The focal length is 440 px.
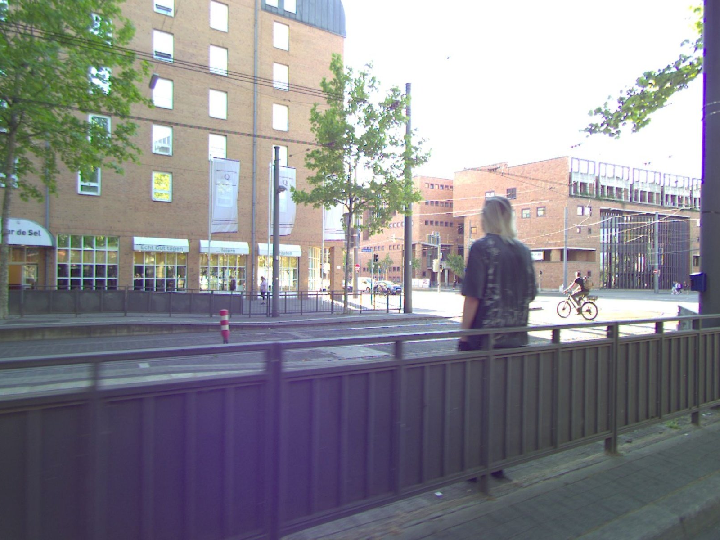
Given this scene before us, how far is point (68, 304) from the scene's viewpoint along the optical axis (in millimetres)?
13642

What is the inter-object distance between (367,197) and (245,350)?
36.2ft

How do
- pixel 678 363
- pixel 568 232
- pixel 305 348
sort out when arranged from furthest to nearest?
pixel 568 232, pixel 305 348, pixel 678 363

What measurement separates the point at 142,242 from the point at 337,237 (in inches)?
537

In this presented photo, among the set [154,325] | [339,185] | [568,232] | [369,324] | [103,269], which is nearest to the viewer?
[154,325]

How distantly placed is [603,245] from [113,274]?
7294 cm

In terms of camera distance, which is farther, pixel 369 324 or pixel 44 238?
pixel 44 238

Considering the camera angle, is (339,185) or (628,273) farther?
(628,273)

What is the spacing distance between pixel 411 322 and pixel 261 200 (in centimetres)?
1870

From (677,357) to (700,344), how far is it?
439 mm

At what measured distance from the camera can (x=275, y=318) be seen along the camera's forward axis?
1448cm

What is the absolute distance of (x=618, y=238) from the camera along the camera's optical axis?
7433 cm

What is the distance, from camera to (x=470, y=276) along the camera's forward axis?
2.79 meters

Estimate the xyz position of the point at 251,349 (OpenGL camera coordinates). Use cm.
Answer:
(-230, -162, -922)

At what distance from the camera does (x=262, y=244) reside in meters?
29.8

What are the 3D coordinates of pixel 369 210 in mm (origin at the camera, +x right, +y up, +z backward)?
(337, 2176, -17052)

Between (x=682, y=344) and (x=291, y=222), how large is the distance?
28534 mm

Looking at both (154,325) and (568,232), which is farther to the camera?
(568,232)

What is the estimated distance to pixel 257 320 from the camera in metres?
13.7

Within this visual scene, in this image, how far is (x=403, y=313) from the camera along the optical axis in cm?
1674

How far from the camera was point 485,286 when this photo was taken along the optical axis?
9.24 feet

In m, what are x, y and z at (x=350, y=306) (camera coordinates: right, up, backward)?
(-0.42, -1.46, -18.66)

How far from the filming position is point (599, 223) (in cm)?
7436
